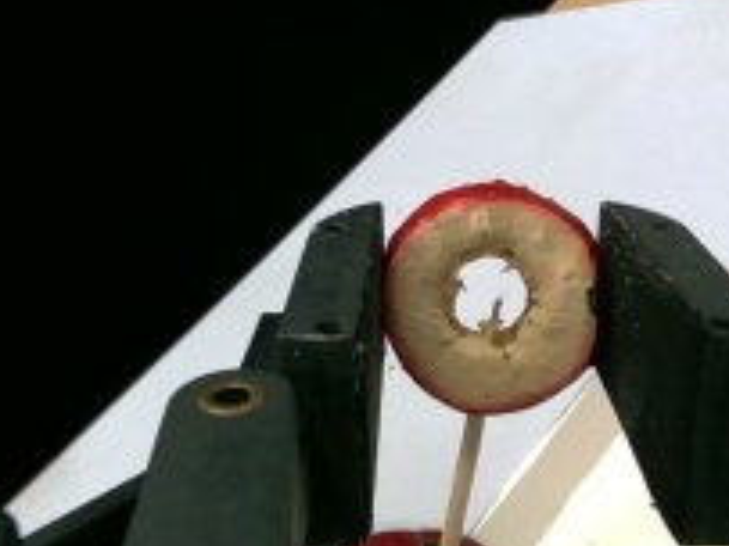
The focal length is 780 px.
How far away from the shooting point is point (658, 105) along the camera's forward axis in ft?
1.225

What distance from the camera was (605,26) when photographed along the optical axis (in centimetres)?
48.3

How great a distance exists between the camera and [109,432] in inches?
19.54

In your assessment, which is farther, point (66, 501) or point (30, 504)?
point (30, 504)

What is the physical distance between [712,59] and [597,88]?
69 mm

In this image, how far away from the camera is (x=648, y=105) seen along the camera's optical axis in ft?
1.246

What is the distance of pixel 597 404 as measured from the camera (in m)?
0.245

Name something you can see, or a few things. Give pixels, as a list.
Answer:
- top fruit ring [490, 296]

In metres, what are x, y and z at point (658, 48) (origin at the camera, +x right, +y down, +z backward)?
(0.164, -0.125, -0.416)

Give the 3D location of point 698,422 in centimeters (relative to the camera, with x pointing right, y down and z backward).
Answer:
(3.1, 1.4, -7.0)

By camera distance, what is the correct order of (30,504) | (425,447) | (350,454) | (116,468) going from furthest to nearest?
(30,504)
(116,468)
(425,447)
(350,454)

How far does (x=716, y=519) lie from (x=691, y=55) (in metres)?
0.369

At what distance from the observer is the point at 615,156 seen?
365mm

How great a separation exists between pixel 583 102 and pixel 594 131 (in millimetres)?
39

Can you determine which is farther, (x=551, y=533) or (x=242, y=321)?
(x=242, y=321)

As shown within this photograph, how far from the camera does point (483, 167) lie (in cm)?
44.3

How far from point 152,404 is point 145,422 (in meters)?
0.013

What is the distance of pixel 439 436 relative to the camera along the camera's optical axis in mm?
304
